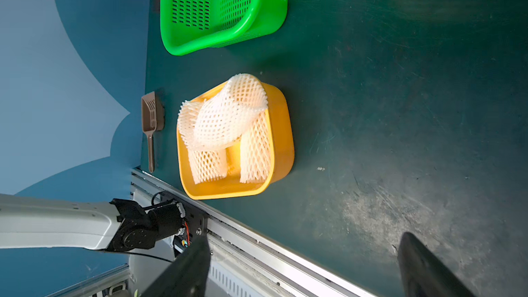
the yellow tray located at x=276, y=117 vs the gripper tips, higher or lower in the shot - higher
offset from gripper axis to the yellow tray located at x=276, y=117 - left: 35mm, down: 62mm
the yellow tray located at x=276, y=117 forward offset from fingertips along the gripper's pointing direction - 241mm
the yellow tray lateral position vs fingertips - left: 35mm
